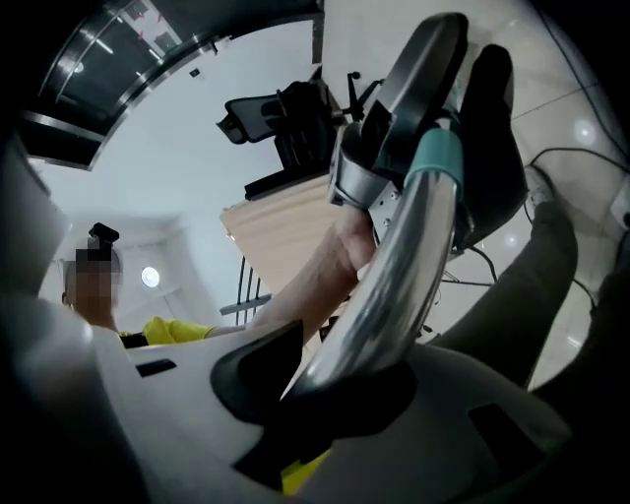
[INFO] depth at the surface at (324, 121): 29 inches
